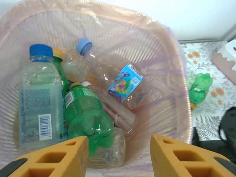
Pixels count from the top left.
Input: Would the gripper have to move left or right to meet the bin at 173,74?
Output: right
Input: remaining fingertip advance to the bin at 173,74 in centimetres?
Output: 13.4cm
